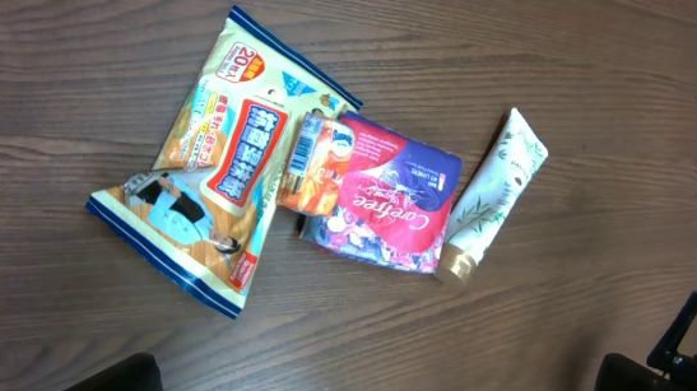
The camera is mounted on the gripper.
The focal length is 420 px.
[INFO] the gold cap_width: 1.4 inches
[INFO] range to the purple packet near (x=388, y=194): 14.5 inches
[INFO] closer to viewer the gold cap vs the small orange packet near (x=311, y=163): the small orange packet
